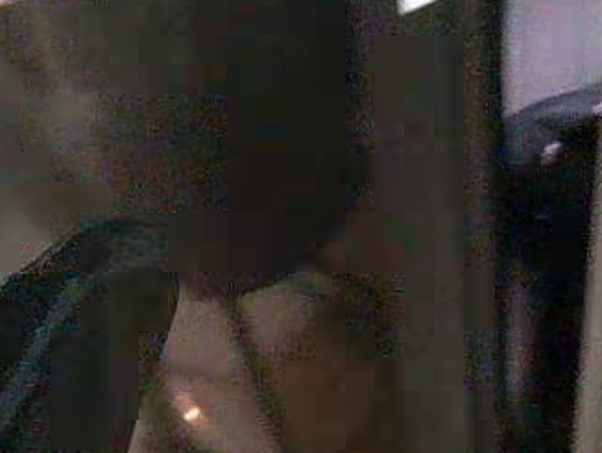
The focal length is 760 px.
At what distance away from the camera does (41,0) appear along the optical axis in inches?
9.99

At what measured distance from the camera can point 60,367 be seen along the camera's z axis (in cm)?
7.4

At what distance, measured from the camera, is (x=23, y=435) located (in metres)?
0.068

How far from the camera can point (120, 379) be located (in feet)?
0.288

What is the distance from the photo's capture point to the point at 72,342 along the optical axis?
75 millimetres

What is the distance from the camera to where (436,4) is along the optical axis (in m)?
0.377
